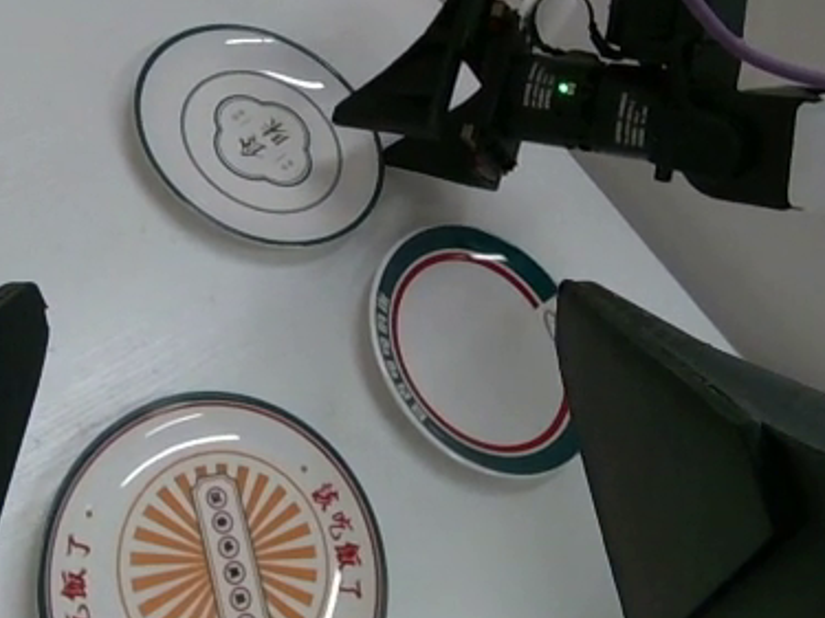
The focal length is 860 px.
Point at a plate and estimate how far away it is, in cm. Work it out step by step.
Location: (216, 588)
Endpoints: (45, 557), (383, 557)
Span in the image = 383 - 45 = 338 px
Physical span ~ 17.5 cm
Distance = focal length * physical span / span in the image = 860 * 17.5 / 338 = 44.5 cm
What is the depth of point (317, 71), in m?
0.643
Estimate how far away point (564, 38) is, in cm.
51.6
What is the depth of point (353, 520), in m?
0.466
